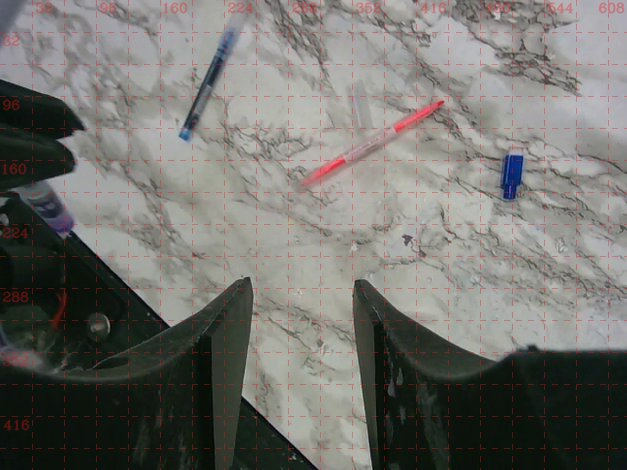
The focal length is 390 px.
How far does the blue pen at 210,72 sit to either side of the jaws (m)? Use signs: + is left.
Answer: 0.096
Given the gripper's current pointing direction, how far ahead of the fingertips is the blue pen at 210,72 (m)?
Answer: 0.280
